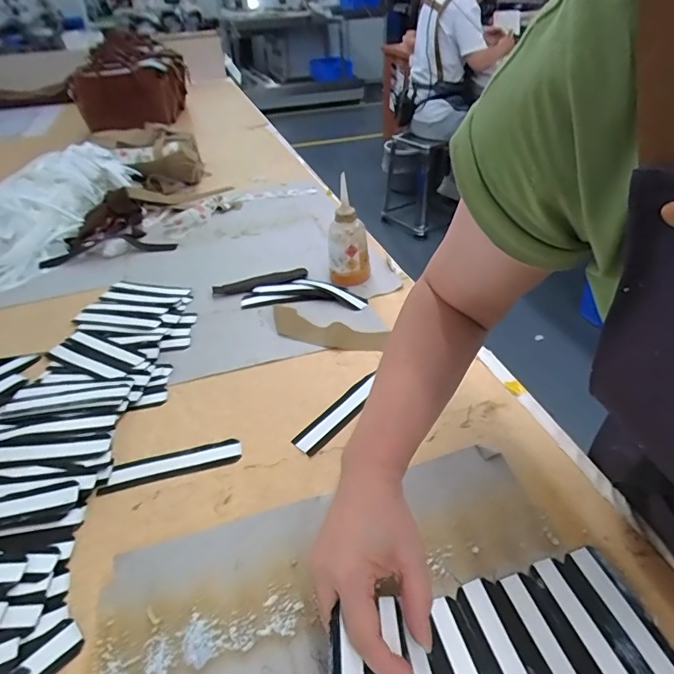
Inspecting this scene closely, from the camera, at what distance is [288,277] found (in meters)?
0.75

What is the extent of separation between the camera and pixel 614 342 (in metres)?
0.23

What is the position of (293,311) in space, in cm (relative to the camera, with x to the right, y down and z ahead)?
(-6.4, -3.6, 66.5)

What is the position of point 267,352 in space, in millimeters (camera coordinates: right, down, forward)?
(-91, 21, 605)

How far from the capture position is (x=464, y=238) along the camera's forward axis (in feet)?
1.15

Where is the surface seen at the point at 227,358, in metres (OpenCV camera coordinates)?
(-0.143, 0.028, 0.599)

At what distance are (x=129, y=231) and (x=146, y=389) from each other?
0.46 metres

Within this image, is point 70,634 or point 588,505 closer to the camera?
point 70,634

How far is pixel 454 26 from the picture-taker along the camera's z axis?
1.83 metres

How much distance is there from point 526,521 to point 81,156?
3.426 feet

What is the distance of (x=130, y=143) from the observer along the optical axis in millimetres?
1042

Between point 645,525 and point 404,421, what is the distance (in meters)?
0.23

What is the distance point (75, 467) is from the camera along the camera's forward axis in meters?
0.46

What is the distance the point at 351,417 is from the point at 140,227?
0.65 m

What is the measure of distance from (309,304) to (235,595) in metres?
0.40

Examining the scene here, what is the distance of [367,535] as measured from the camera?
0.31 m

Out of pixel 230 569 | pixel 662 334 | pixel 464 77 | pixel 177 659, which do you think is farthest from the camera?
pixel 464 77

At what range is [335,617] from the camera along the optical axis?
29.1 centimetres

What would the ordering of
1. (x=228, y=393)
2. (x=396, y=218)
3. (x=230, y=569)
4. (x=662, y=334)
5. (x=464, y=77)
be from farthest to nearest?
(x=396, y=218) > (x=464, y=77) > (x=228, y=393) > (x=230, y=569) > (x=662, y=334)

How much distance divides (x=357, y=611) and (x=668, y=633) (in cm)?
23.3

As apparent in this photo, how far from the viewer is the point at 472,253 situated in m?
0.34

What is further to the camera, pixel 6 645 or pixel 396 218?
pixel 396 218

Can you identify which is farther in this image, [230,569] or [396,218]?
[396,218]
